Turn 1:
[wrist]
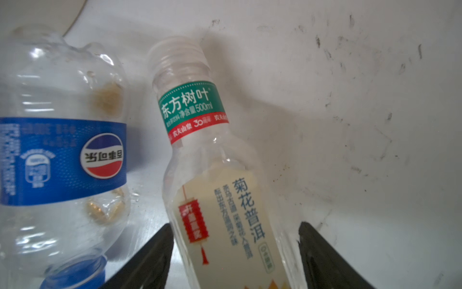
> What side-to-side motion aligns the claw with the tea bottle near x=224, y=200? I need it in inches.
Left: 0.2 inches
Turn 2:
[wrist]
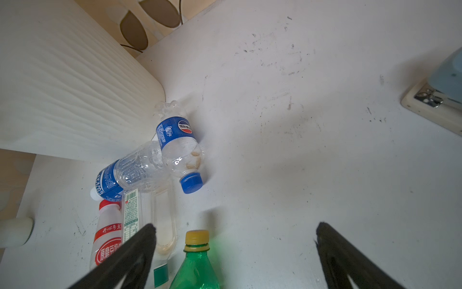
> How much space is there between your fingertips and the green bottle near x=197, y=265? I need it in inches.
5.3 inches
